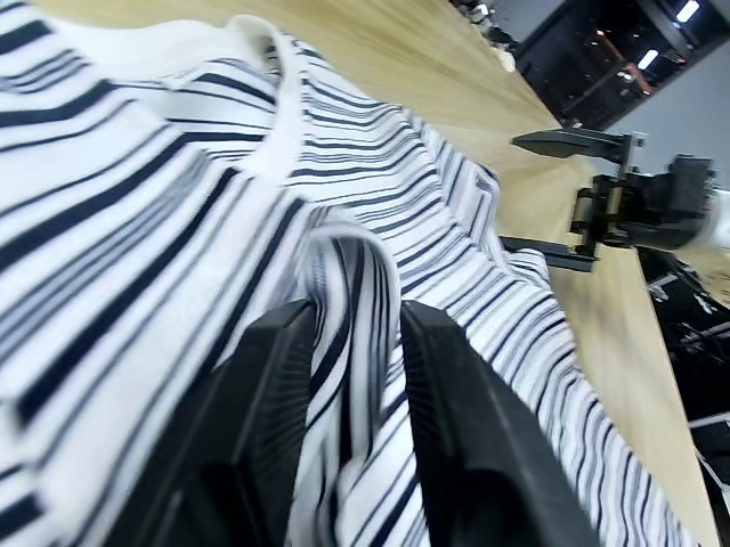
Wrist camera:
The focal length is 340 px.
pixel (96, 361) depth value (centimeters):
8.5
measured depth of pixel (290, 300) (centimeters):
10.8
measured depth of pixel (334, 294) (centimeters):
10.4
